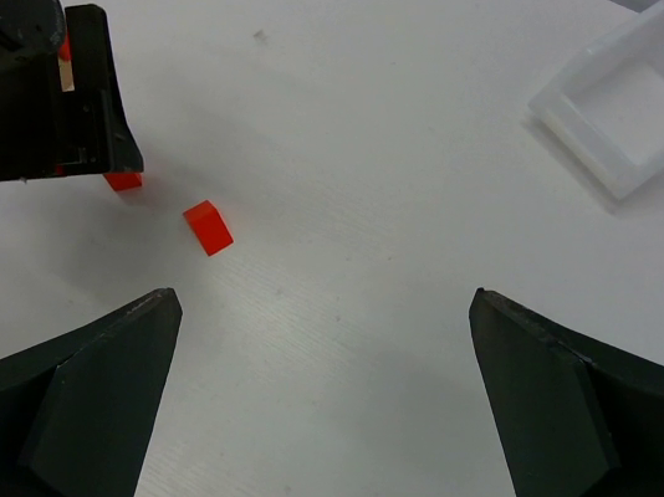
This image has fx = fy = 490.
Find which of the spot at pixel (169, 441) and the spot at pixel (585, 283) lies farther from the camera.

spot at pixel (585, 283)

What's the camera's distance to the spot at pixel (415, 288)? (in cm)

41.4

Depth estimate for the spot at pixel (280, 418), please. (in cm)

37.3

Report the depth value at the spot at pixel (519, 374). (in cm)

11.3

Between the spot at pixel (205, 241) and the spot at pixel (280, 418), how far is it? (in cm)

15.3

